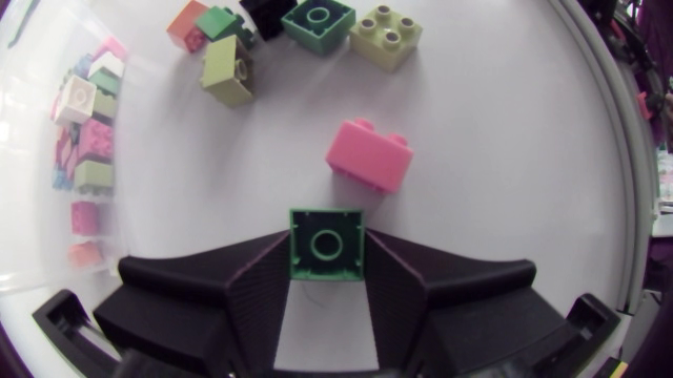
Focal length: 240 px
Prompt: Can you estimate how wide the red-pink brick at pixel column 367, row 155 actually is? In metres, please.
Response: 0.02 m

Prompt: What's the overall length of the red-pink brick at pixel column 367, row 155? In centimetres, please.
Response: 3 cm

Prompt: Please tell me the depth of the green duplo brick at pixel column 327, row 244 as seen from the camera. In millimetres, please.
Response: 99 mm

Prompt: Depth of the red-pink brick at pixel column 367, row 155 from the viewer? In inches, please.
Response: 4 in

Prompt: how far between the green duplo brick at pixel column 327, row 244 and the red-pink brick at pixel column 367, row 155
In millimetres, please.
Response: 41 mm

